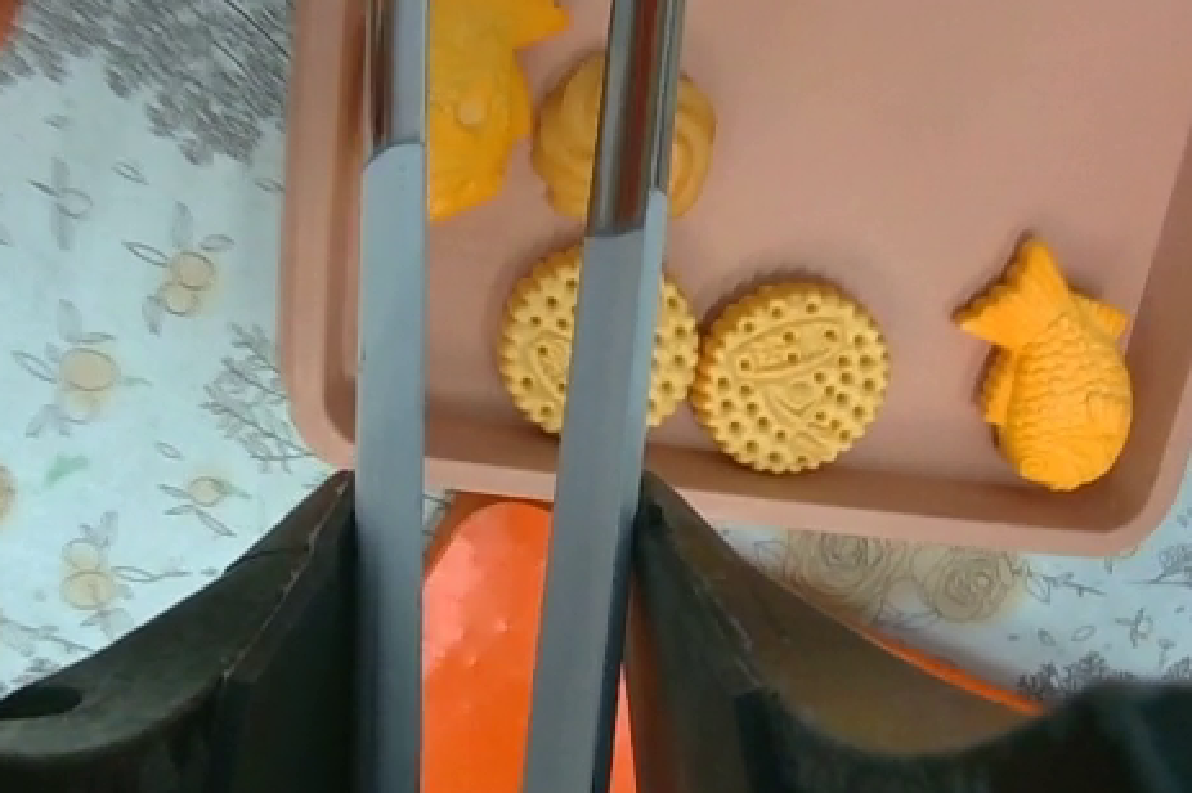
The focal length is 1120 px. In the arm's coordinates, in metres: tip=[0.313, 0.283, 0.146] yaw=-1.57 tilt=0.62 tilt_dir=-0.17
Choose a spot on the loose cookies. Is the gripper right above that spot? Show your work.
Loose cookies: pixel (794, 374)
Where the gripper would land: (496, 489)
Error right in the picture ≈ 0.084 m
Error up in the picture ≈ -0.019 m (measured in the arm's xy plane; from this camera angle, the point appears above the landing spot)
Picture right, in the arm's axes = (cos(yaw), sin(yaw)) = (cos(-1.57), sin(-1.57)) = (0.001, -1.000)
Picture up, in the arm's axes = (-sin(yaw), cos(yaw)) = (1.000, 0.001)
Move = error right × picture right + error up × picture up = 0.084 × (0.001, -1.000) + (-0.019) × (1.000, 0.001) = (-0.019, -0.084) m
Goal = tip + move = (0.313, 0.283) + (-0.019, -0.084) = (0.294, 0.199) m
Distance to move = √((-0.019)² + (-0.084)²) = 0.086 m
Lined up (within 0.02 m)? 0.086 ≥ 0.02, so no
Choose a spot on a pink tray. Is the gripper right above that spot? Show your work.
Pink tray: pixel (997, 32)
Where the gripper would land: (496, 489)
Error right in the picture ≈ 0.134 m
Error up in the picture ≈ 0.060 m
Picture right, in the arm's axes = (cos(yaw), sin(yaw)) = (cos(-1.57), sin(-1.57)) = (0.001, -1.000)
Picture up, in the arm's axes = (-sin(yaw), cos(yaw)) = (1.000, 0.001)
Move = error right × picture right + error up × picture up = 0.134 × (0.001, -1.000) + 0.060 × (1.000, 0.001) = (0.060, -0.134) m
Goal = tip + move = (0.313, 0.283) + (0.060, -0.134) = (0.373, 0.149) m
Distance to move = √(0.060² + (-0.134)²) = 0.147 m
Lined up (within 0.02 m)? 0.147 ≥ 0.02, so no
